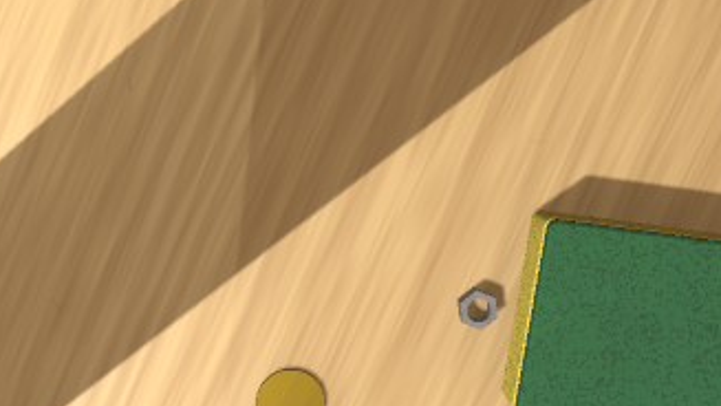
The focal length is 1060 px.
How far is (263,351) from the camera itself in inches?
14.91

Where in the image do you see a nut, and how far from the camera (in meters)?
(486, 316), 0.380 meters

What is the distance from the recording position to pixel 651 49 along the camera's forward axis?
1.232ft

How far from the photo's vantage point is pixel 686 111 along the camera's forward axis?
1.247 feet

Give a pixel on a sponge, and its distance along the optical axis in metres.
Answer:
(673,332), 0.362 metres

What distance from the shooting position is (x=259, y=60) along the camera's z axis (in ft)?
1.195

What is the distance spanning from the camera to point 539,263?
0.363 meters

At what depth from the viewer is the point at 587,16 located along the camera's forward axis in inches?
14.65

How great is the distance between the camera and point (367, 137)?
14.61 inches

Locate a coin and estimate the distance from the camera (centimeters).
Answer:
[289, 402], 38.0 centimeters

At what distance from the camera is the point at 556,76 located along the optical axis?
1.227 feet
